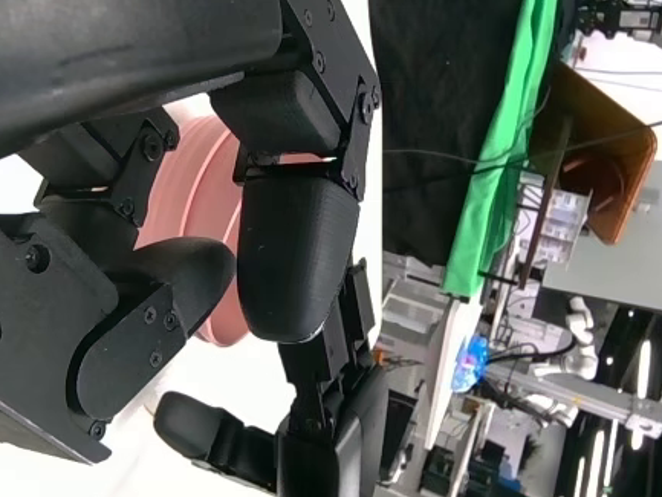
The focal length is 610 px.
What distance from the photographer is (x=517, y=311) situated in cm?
335.3

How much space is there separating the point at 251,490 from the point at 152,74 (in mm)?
584

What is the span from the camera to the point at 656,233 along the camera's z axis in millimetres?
1506

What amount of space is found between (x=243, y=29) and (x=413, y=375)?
3506 millimetres

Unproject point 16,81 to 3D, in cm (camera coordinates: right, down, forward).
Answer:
(-3.3, -1.7, 6.0)

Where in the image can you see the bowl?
(190, 188)

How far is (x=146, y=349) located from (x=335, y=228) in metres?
0.046

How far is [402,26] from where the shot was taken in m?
0.869

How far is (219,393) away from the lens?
0.470 meters

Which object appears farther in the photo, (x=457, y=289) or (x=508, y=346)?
(x=508, y=346)

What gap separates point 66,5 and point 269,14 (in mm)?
39

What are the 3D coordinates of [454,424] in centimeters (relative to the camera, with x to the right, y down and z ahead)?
(80.6, 115.0, 410.5)

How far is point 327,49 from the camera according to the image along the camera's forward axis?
0.382ft

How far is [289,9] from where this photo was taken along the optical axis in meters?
0.104

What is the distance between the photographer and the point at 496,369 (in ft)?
9.305

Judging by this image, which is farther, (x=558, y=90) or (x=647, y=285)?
(x=647, y=285)

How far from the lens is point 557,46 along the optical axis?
1.176m

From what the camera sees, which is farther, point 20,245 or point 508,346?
point 508,346
